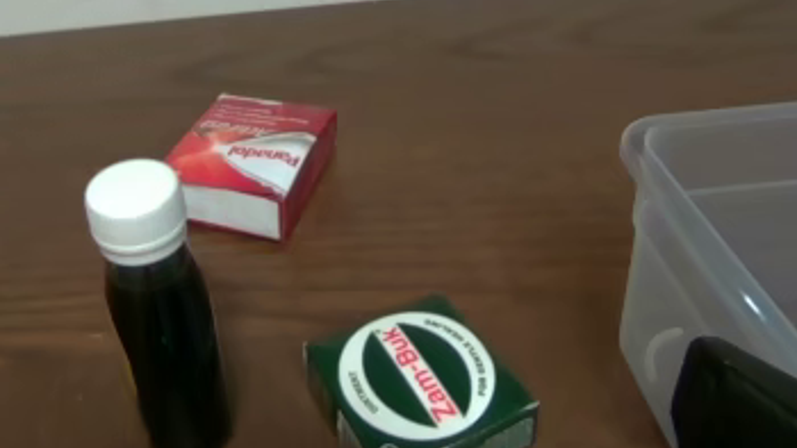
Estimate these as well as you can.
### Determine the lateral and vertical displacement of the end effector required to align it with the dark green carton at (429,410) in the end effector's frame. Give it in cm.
Move the gripper 4.2 cm right and 12.7 cm down.

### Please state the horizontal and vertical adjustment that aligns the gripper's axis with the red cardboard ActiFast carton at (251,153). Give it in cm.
You'd move 2.9 cm left and 10.9 cm down.

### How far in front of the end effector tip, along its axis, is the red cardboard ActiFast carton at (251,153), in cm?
Roughly 26.1 cm ahead of the tips.

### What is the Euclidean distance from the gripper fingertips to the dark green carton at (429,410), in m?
0.173 m away.

